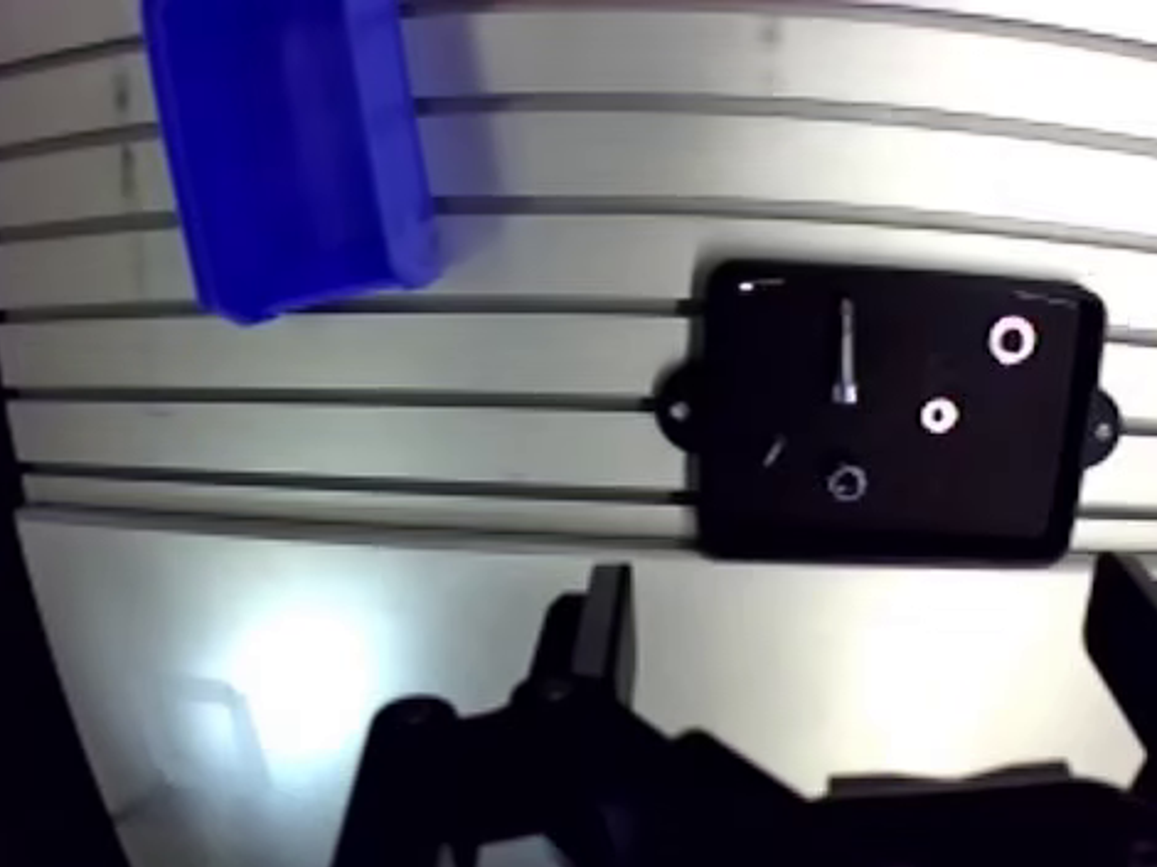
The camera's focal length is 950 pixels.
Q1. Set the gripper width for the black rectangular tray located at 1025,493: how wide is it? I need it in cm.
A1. 15.4 centimetres or so.

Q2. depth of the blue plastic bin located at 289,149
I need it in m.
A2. Roughly 0.428 metres from the viewpoint.

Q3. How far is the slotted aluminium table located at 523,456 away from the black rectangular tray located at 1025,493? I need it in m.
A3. 0.266 metres

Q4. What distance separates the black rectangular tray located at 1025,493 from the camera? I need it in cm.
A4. The depth is 48.3 centimetres.

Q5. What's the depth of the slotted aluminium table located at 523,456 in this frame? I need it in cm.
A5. Close to 48.8 centimetres.

